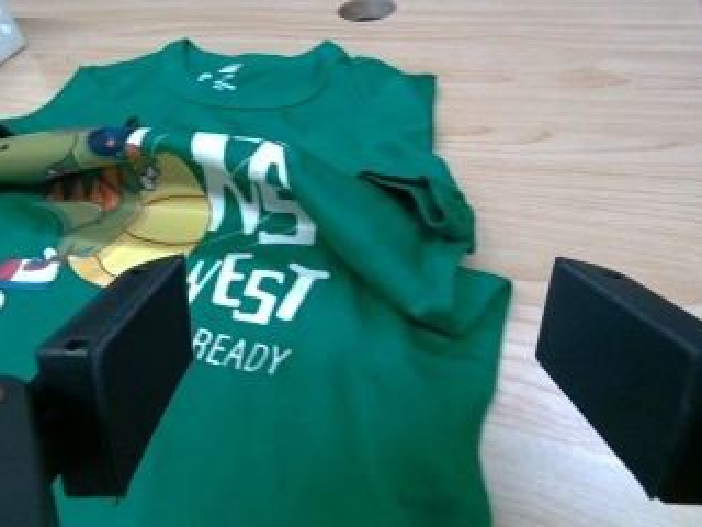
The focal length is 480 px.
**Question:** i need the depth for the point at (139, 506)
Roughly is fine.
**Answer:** Looks like 16cm.

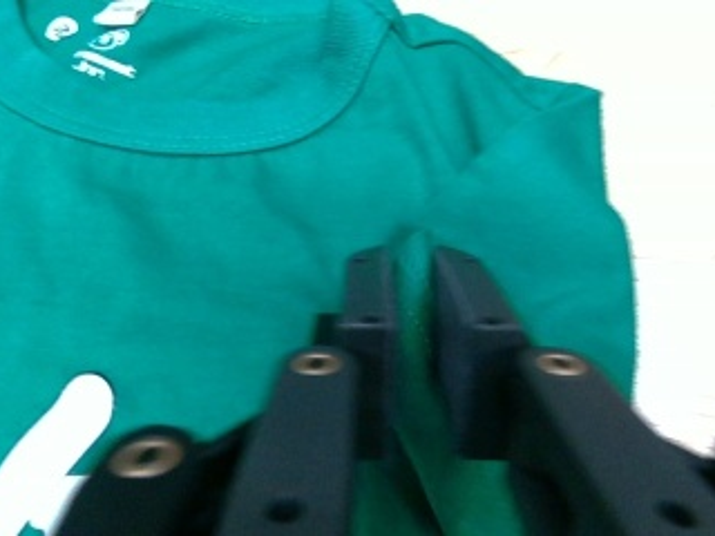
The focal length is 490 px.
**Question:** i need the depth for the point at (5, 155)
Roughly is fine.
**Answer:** Looks like 13cm.

